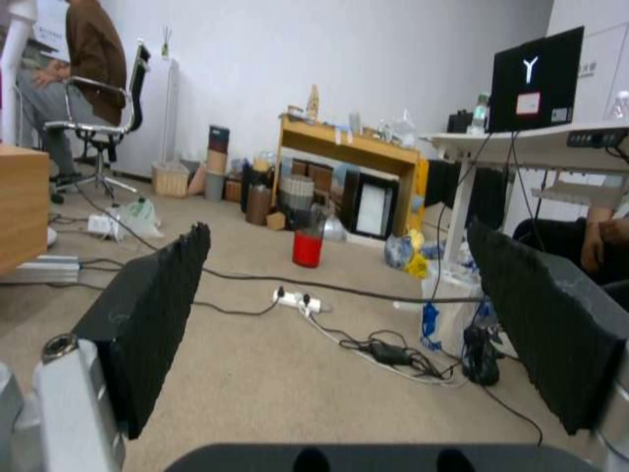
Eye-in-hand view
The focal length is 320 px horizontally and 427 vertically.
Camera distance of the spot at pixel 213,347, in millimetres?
about 1048 millimetres
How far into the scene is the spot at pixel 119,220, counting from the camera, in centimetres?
about 176 centimetres
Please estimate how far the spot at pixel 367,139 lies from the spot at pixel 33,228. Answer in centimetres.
about 251 centimetres
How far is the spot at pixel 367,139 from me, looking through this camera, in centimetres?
about 297 centimetres
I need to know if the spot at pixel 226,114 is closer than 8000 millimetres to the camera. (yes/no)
yes
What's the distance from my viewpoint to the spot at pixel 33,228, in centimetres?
about 94 centimetres
